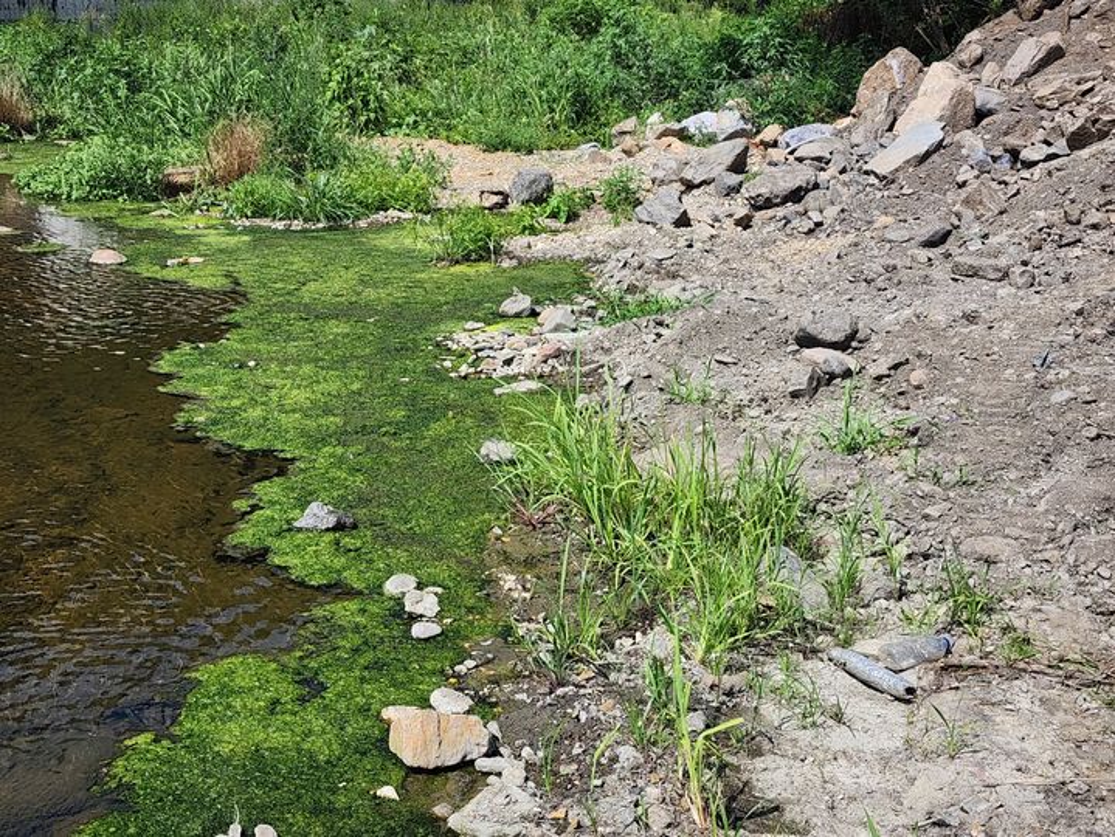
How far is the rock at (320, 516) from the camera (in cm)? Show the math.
Opposite edges: (293, 524), (355, 524)
Actual span: about 23.4 cm
Span in pixels = 355 - 293 = 62 px
Focal length: about 1160 px
Distance from the camera = focal length * actual span / span in pixels = 1160 * 23.4 / 62 = 437.8 cm
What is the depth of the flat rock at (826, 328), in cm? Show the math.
Opposite edges: (797, 327), (858, 331)
Actual span: about 27.7 cm
Span in pixels = sqrt((858 - 797)^2 + (331 - 327)^2) = 61 px
Distance from the camera = focal length * actual span / span in pixels = 1160 * 27.7 / 61 = 526.8 cm
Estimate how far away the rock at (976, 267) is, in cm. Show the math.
Opposite edges: (950, 264), (1009, 272)
Actual span: about 28.7 cm
Span in pixels = sqrt((1009 - 950)^2 + (272 - 264)^2) = 60 px
Distance from the camera = focal length * actual span / span in pixels = 1160 * 28.7 / 60 = 554.9 cm
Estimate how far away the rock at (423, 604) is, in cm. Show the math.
Opposite edges: (403, 604), (440, 604)
Actual span: about 12.2 cm
Span in pixels = 440 - 403 = 37 px
Distance from the camera = focal length * actual span / span in pixels = 1160 * 12.2 / 37 = 382.5 cm
